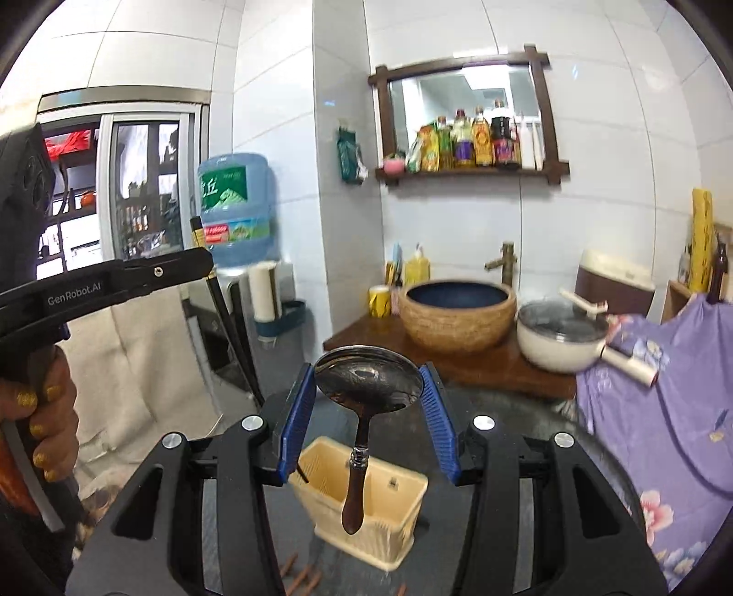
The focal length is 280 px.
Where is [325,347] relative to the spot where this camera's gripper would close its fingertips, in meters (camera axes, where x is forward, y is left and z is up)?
(0.800, 0.139, -0.135)

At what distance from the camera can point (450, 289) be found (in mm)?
1016

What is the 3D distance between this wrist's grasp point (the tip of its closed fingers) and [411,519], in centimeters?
21.4

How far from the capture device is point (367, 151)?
1.067 meters

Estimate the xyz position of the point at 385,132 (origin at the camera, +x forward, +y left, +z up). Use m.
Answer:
(1.056, -0.083, 0.695)

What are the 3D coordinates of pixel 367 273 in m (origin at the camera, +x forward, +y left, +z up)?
(1.147, -0.003, 0.091)

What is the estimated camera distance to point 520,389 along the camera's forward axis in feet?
1.996

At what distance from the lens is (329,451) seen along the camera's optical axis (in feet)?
0.995

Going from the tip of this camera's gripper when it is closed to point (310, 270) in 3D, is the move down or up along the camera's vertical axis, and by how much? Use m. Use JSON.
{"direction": "up", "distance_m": 0.126}

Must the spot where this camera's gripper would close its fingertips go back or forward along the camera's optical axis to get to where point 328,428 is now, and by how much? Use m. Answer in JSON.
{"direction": "forward", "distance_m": 0.405}

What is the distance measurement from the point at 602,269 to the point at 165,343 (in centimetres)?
153.4

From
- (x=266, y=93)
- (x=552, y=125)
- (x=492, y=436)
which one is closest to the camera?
(x=492, y=436)

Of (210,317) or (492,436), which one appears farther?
(210,317)

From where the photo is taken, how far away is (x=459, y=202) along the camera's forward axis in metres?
1.023

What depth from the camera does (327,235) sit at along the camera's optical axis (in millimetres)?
921

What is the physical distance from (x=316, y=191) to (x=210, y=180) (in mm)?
364

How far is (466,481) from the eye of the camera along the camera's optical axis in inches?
2.41

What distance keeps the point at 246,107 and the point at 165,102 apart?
37.0 cm

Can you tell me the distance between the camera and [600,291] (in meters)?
0.623

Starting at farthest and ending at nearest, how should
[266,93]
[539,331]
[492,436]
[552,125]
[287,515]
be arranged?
[266,93] → [552,125] → [539,331] → [287,515] → [492,436]

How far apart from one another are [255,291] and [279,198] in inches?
14.68

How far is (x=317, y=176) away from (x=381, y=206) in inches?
16.55

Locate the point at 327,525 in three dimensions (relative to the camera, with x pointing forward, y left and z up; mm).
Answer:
(264, 49, -286)

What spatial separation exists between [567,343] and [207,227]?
1.106m

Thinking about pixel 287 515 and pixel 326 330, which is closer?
pixel 287 515

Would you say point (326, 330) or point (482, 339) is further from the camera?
point (326, 330)

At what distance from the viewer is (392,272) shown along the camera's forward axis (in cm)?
118.1
